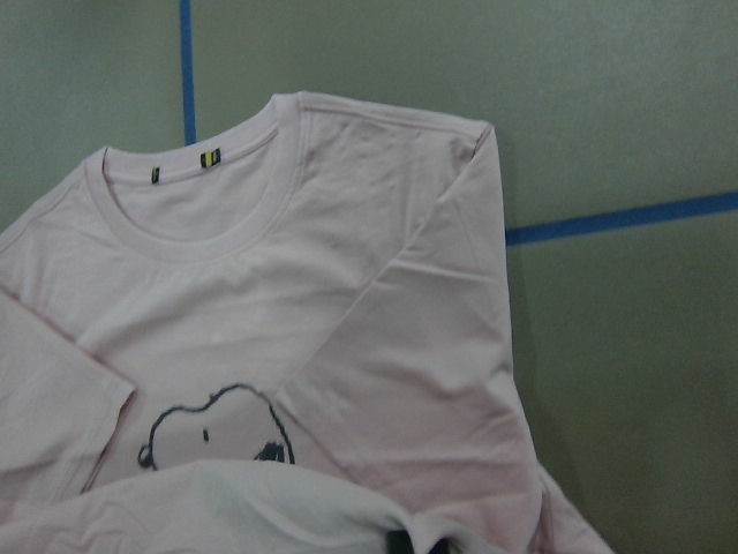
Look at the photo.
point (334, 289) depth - 34 centimeters
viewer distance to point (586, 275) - 30 centimeters
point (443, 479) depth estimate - 31 centimeters
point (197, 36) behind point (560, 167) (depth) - 10 centimeters
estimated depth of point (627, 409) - 28 centimeters
